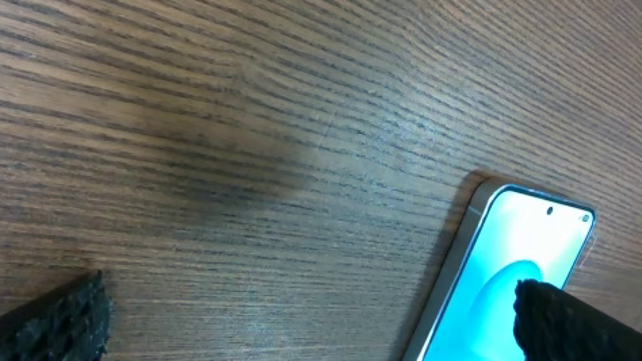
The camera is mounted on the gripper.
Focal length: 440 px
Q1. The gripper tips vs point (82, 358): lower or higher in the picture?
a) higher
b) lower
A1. a

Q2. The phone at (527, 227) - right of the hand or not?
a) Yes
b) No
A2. a

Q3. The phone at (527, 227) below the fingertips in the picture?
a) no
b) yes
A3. a

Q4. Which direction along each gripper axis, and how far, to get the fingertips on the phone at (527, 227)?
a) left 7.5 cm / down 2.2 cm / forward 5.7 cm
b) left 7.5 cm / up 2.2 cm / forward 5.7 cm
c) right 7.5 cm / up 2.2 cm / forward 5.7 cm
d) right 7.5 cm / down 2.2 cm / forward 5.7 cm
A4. d

